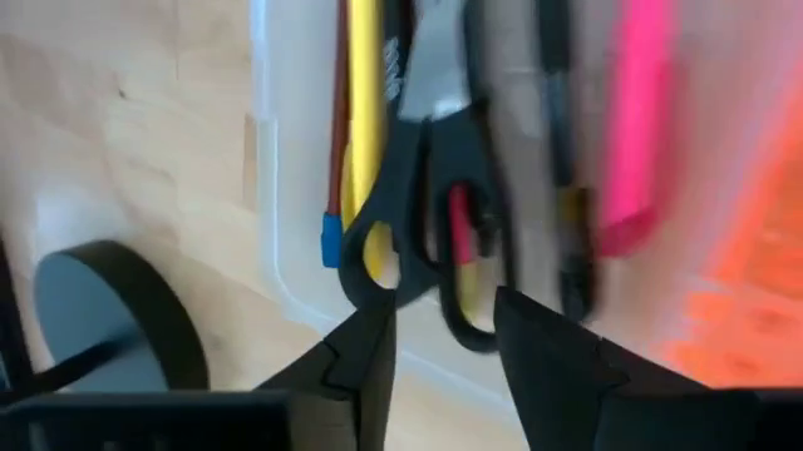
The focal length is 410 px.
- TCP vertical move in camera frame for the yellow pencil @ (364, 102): up
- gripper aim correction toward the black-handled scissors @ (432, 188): left 0 in and up 1 in
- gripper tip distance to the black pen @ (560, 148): 2 in
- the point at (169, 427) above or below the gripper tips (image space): below
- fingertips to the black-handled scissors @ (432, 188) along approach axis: 1 in
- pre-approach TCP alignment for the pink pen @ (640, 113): right 2 in and up 2 in
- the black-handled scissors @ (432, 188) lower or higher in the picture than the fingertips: higher
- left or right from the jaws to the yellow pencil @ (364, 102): left
